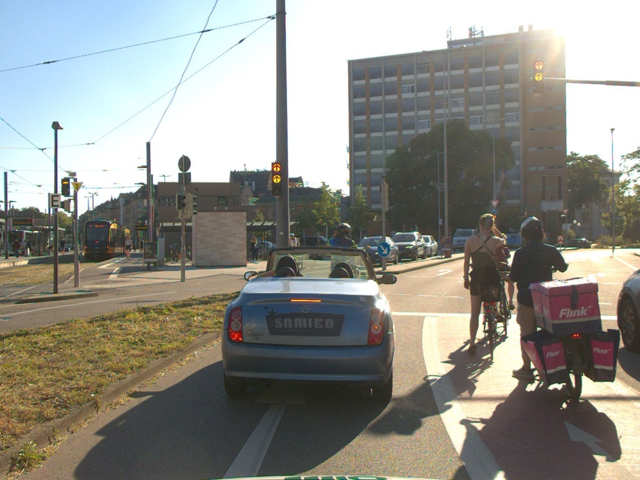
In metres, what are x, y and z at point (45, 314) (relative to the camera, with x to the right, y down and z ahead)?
(-5.75, 1.48, 13.37)

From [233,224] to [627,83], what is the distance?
856 inches

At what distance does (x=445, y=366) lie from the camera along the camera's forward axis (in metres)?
7.87

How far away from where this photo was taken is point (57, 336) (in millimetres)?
8882

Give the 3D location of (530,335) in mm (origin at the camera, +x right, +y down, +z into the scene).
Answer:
(2219, 964, 6901)

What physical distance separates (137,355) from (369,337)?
3.23 metres

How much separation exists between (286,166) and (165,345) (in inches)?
344

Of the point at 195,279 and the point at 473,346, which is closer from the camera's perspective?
the point at 473,346

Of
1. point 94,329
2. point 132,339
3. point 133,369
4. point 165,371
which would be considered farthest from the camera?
point 94,329

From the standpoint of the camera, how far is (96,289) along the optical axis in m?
20.6

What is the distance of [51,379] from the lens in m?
6.29

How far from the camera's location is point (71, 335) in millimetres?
8782

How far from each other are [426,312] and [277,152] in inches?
223

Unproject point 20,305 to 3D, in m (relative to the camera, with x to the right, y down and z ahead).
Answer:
(-7.48, 1.56, 15.94)

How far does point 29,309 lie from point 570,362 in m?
12.5

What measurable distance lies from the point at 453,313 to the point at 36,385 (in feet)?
29.5

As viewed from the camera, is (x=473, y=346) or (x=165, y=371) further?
(x=473, y=346)

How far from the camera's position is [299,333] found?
5888 mm

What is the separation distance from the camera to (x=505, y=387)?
6.82 metres

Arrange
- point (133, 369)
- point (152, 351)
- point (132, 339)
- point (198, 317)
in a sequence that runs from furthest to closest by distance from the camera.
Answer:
point (198, 317) > point (132, 339) > point (152, 351) > point (133, 369)

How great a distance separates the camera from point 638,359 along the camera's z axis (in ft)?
27.8

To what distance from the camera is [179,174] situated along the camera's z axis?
24.6m

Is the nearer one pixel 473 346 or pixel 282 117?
pixel 473 346
